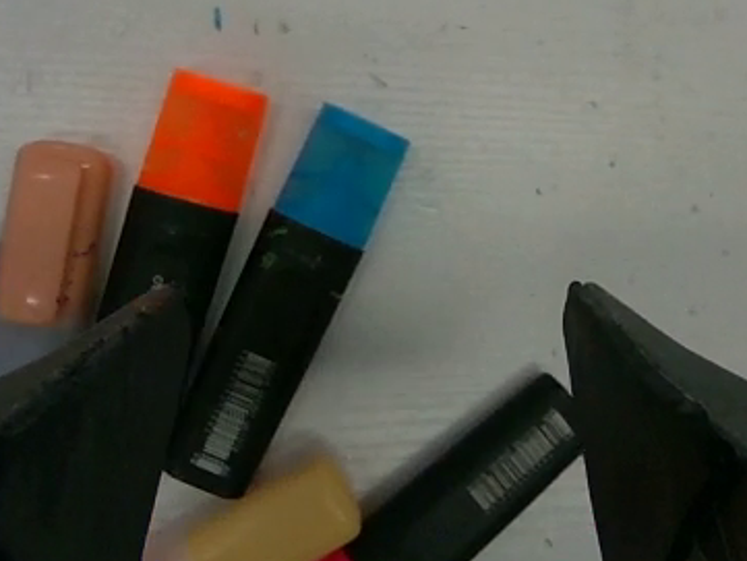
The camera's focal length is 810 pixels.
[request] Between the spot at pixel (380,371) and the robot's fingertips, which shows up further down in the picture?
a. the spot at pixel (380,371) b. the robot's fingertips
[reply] a
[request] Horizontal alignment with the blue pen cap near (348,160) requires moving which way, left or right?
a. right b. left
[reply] b
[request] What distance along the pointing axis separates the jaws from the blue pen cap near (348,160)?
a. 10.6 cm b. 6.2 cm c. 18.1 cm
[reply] b
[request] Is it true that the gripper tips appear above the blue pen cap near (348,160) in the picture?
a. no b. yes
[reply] a
